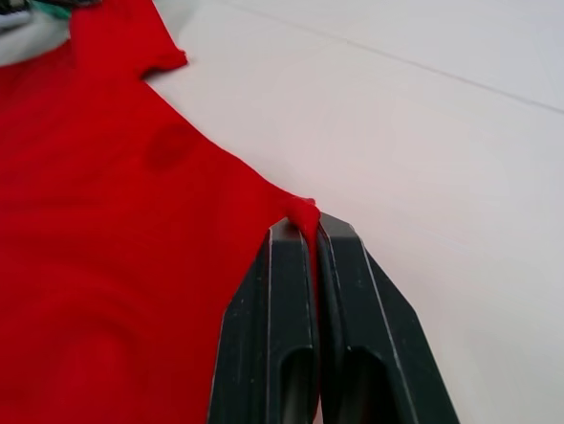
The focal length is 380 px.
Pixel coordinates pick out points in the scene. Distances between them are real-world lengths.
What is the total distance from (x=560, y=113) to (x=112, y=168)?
0.779 ft

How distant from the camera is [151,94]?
0.251 meters

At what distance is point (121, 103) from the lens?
249mm

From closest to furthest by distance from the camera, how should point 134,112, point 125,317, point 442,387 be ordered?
point 442,387
point 125,317
point 134,112

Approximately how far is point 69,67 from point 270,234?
29.3cm

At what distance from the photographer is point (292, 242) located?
0.242ft

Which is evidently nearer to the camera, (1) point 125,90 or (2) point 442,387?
(2) point 442,387

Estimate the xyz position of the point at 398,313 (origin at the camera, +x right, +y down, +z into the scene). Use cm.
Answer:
(1.9, 1.7, 6.2)

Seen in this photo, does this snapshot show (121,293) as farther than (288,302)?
Yes

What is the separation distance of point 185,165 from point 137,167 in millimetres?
30

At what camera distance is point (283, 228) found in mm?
81

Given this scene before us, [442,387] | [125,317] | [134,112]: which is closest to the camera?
[442,387]

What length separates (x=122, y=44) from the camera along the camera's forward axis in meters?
0.292

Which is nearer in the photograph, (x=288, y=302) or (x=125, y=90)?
(x=288, y=302)

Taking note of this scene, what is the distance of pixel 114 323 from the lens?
0.472ft

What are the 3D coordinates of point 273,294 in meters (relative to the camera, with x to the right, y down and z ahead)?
(-0.001, 0.014, 0.063)

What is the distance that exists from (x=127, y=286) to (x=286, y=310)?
4.50 inches

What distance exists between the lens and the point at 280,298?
0.063m

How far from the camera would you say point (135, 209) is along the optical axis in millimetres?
186

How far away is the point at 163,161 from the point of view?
205 millimetres

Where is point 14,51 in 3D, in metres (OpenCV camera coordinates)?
(-0.253, -0.152, 0.351)

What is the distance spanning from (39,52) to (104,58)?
9.9 cm

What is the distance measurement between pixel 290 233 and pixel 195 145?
0.144 m
